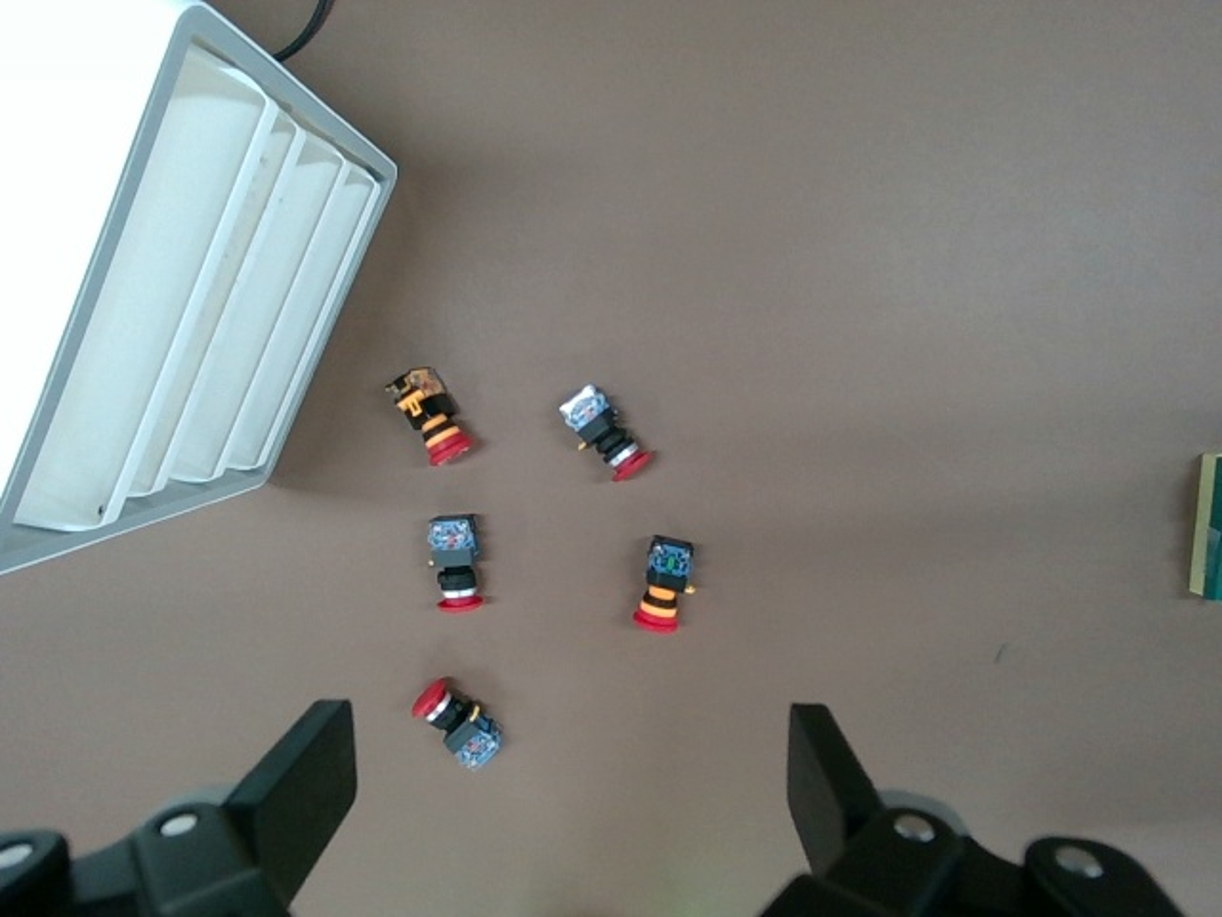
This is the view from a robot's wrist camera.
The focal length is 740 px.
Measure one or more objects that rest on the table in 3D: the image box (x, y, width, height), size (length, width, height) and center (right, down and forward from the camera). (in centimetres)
small toy robot figure: [386, 367, 88, 99], [7.9, 3.8, 2.9], [-14.5, -3.5, 60.6] cm
small toy robot figure: [559, 384, 94, 97], [7.9, 3.9, 2.5], [-0.5, -2.0, 60.7] cm
small toy robot figure: [412, 678, 90, 92], [7.9, 4.1, 2.3], [-13.2, 22.9, 64.3] cm

